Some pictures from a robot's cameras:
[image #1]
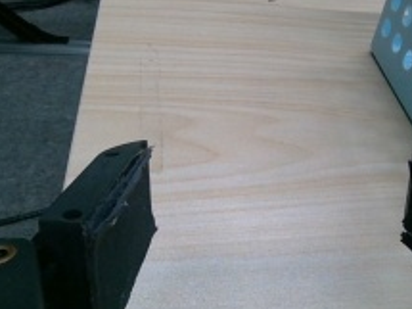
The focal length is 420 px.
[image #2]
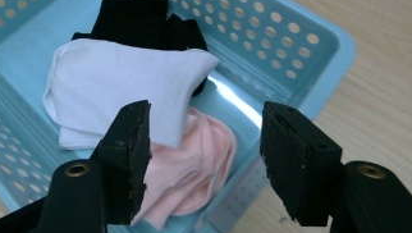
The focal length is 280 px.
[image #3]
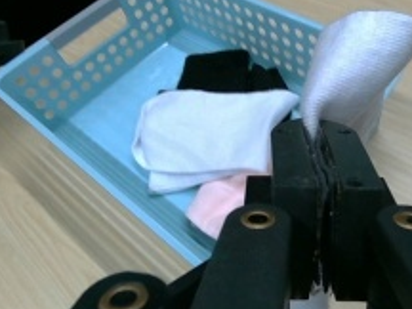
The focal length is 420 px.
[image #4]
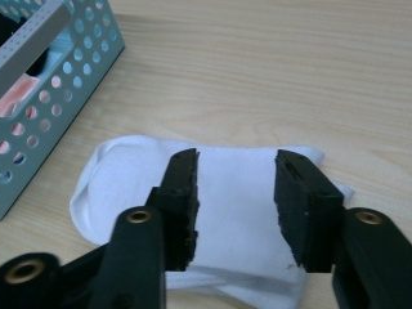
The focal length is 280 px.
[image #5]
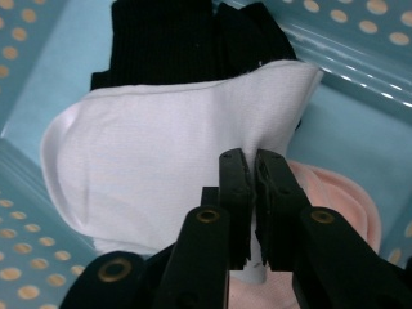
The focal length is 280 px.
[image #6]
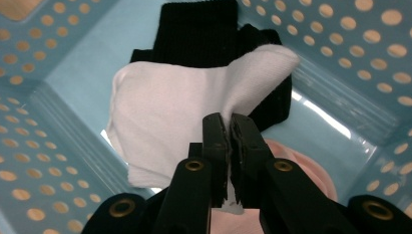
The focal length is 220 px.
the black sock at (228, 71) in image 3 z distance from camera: 16.5 inches
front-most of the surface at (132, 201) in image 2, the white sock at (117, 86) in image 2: The surface at (132, 201) in image 2
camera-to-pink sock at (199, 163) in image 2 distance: 8.0 inches
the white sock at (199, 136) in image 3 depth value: 14.4 inches
